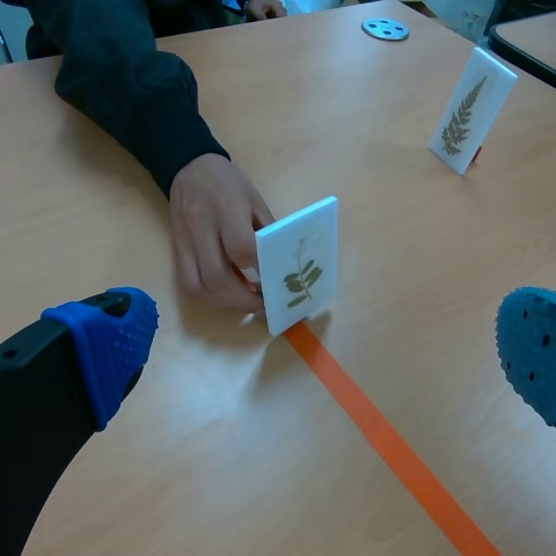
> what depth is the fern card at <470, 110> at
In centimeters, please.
43.6
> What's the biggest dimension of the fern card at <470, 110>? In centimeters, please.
10.7
